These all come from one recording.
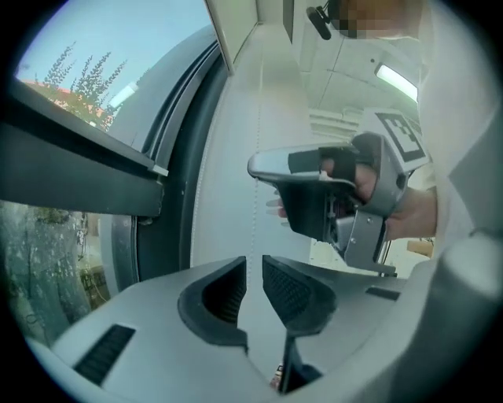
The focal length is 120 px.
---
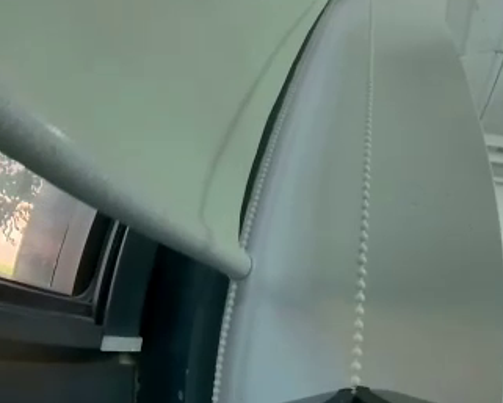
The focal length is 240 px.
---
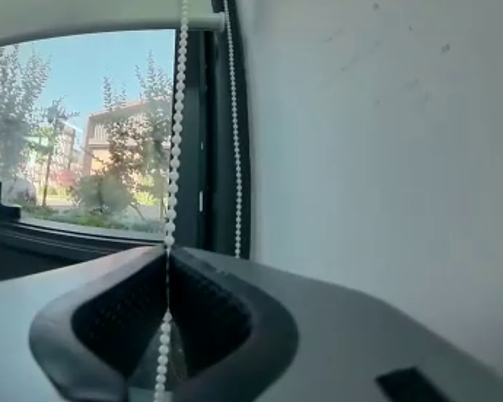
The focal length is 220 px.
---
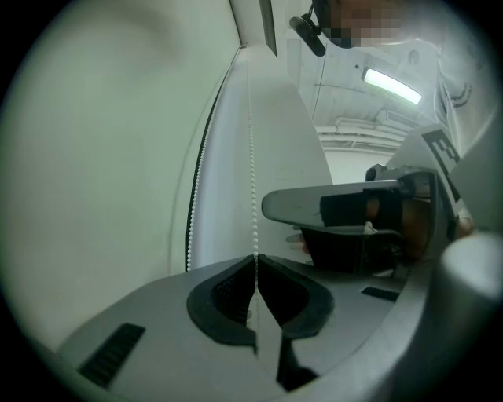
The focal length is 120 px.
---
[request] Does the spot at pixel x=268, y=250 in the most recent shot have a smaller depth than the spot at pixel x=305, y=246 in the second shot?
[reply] yep
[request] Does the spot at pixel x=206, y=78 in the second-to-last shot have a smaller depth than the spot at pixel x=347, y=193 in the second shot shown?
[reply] nope
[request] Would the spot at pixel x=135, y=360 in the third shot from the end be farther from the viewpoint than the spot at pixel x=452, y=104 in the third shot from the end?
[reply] nope
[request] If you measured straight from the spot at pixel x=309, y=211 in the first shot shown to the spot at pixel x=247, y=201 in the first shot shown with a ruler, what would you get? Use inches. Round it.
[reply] approximately 4 inches
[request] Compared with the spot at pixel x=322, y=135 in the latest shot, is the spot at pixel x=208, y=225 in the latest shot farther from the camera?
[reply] nope
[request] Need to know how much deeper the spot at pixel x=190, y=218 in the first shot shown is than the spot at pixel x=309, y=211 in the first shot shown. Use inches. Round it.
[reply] approximately 3 inches
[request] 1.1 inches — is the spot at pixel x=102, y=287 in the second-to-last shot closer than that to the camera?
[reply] nope
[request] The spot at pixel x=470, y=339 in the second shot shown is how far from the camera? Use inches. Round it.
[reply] approximately 3 inches
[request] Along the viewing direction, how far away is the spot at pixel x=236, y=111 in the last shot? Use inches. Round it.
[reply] approximately 10 inches
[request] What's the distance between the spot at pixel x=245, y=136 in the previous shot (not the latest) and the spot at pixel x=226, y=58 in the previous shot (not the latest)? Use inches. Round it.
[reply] approximately 4 inches
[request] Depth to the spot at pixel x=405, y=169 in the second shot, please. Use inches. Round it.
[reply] approximately 7 inches
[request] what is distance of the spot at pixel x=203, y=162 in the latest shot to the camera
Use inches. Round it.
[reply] approximately 8 inches
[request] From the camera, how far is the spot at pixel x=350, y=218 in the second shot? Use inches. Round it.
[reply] approximately 7 inches
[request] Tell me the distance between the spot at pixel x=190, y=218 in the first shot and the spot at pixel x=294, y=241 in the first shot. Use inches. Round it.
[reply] approximately 8 inches
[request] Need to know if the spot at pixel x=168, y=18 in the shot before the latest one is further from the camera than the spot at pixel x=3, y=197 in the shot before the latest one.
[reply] nope
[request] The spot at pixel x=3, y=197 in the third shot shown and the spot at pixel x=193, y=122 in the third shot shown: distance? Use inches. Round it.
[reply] approximately 14 inches
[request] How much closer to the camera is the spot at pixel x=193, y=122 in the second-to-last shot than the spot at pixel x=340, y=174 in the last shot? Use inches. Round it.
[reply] 53 inches
